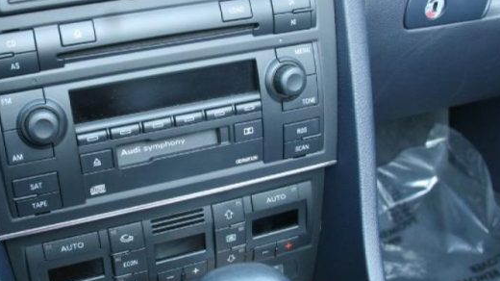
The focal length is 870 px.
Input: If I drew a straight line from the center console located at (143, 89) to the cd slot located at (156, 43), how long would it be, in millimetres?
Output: 29 mm.
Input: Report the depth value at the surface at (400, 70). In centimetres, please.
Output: 67.0 cm.
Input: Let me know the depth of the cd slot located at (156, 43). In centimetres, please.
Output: 53.7 cm.
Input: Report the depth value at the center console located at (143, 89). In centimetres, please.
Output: 54.2 cm.
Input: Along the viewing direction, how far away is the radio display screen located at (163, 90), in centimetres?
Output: 54.7 cm.
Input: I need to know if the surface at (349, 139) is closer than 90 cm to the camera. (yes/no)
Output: Yes.
